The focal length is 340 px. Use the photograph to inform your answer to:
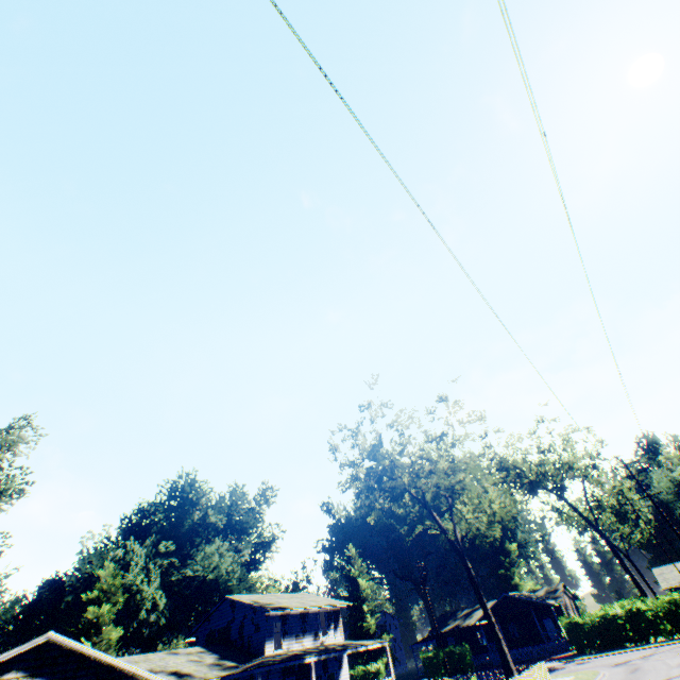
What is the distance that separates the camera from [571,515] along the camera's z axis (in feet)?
211

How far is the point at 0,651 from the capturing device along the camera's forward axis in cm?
5584

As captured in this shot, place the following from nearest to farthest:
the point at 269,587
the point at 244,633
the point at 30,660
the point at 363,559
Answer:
the point at 30,660 → the point at 244,633 → the point at 269,587 → the point at 363,559

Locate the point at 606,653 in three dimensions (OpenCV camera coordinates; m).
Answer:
(24.96, 29.45, 31.89)

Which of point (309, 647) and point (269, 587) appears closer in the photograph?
point (309, 647)

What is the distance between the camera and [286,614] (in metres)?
31.0

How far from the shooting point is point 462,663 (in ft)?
134

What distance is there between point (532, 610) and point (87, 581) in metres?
57.9

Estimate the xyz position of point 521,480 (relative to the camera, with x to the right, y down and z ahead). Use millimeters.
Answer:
(27290, 21208, 51219)

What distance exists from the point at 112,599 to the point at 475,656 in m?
49.8

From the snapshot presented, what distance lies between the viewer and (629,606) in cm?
3447

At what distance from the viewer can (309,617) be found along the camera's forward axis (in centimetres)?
3259

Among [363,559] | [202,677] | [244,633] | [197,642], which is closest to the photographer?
[202,677]

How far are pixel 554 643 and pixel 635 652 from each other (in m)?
16.2

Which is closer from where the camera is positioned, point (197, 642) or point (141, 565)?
point (197, 642)

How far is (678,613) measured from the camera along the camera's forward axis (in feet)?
107

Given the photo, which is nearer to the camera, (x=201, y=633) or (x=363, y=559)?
(x=201, y=633)

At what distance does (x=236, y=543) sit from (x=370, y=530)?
40525mm

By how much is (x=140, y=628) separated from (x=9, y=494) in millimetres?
20289

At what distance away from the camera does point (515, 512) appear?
73.6 m

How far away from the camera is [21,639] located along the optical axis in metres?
39.5

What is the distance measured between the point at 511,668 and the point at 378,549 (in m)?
53.2

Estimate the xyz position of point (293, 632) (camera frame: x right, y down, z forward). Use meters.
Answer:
(-4.16, 26.34, 30.59)
